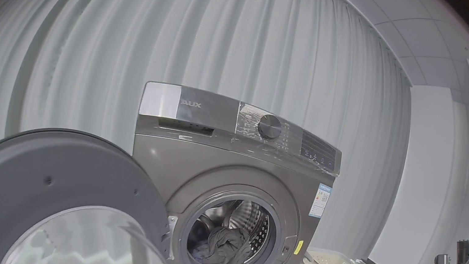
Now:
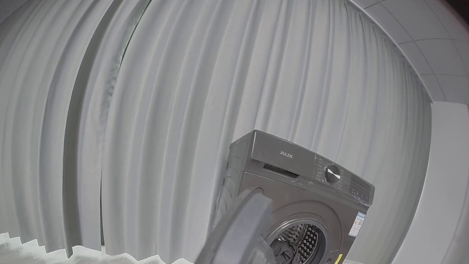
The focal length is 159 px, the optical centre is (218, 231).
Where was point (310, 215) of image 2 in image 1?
[246, 187]
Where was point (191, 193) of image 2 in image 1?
hidden
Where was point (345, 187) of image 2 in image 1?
[293, 147]
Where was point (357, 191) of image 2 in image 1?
[315, 153]
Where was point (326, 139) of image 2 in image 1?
[288, 111]
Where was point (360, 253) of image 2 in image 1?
[334, 239]
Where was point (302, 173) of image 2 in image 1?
[218, 126]
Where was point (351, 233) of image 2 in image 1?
[312, 212]
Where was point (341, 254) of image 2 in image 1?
[301, 241]
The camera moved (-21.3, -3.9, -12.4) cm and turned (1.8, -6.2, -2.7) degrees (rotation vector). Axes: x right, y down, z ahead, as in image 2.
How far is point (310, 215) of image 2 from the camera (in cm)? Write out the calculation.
In image 1: (246, 187)
Lens distortion: too large to triangulate
Depth ≈ 52.1 cm
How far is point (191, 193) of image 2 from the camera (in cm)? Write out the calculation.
In image 1: hidden, so can't triangulate
Depth ≈ 95.5 cm
